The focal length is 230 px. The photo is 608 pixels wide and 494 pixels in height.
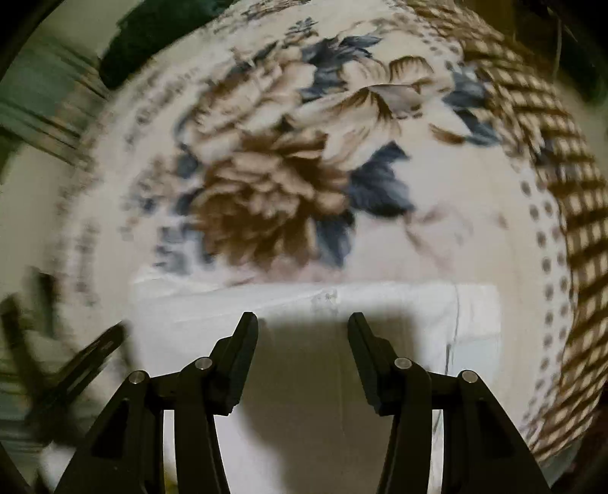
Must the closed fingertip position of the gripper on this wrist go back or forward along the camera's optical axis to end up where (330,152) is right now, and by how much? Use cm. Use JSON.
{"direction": "forward", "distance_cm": 3.5}

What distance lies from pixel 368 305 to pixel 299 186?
9.7 cm

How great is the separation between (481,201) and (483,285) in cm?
5.6

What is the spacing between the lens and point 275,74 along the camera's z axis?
21.1 centimetres

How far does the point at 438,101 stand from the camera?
0.139 m

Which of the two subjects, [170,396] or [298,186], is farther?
[298,186]

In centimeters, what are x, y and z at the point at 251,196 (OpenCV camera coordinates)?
(-4.1, -4.8, 18.1)

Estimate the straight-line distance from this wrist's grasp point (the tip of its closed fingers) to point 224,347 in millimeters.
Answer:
51

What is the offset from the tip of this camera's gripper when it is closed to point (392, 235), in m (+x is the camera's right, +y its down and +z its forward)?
(0.055, -0.050, 0.011)

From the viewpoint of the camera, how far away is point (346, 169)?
157mm

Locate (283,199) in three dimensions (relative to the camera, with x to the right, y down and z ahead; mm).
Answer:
(-14, -42, 169)

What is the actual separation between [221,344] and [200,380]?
0.029 meters

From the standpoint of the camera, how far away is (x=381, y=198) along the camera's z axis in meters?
0.146

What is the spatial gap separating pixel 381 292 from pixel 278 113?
0.183 meters

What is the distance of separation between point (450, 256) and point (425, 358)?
64 mm

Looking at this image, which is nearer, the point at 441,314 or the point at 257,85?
the point at 441,314

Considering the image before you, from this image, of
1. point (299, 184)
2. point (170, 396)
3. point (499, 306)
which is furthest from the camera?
point (299, 184)

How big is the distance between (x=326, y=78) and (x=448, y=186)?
0.518 ft

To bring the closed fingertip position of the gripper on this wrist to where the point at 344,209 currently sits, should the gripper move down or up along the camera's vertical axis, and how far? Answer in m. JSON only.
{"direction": "up", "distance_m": 0.068}

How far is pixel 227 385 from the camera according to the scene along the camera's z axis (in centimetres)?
6.9

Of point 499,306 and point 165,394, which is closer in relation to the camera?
point 165,394

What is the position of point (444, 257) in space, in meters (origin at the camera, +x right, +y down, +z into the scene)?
(0.087, 0.000, 0.125)

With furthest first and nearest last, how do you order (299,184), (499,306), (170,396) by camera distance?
(299,184), (499,306), (170,396)

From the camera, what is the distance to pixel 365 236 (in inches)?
5.75

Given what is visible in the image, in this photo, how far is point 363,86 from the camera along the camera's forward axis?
16.5 centimetres

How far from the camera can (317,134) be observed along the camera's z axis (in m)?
0.172

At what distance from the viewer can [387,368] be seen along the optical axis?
7.3 cm
